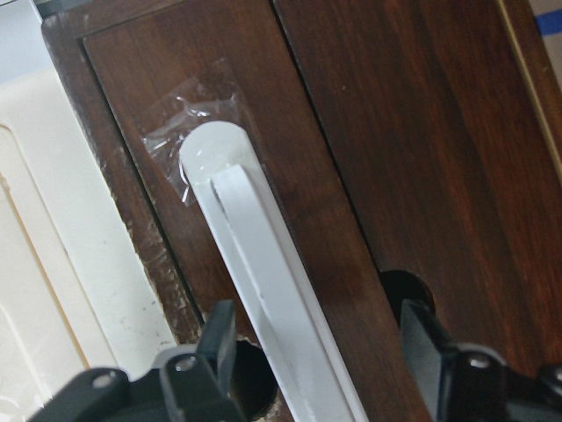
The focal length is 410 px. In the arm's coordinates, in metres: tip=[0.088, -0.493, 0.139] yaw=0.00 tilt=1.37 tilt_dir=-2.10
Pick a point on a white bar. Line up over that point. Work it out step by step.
White bar: pixel (217, 156)
Spot straight below the gripper: (317, 309)
Offset right in the picture: about -0.069 m
Offset up in the picture: about 0.017 m
Picture right, in the arm's axes = (cos(yaw), sin(yaw)) = (cos(0.00), sin(0.00)) = (1.000, 0.000)
Picture up, in the arm's axes = (-sin(yaw), cos(yaw)) = (0.000, 1.000)
Move = offset right * picture right + offset up * picture up = -0.069 * (1.000, 0.000) + 0.017 * (0.000, 1.000) = (-0.069, 0.017) m
Goal = tip + move = (0.088, -0.493) + (-0.069, 0.017) = (0.019, -0.476) m
Distance to move = sqrt((-0.069)^2 + 0.017^2) = 0.071 m
Lined up to begin with (within 0.02 m)? 0.071 >= 0.02, so no
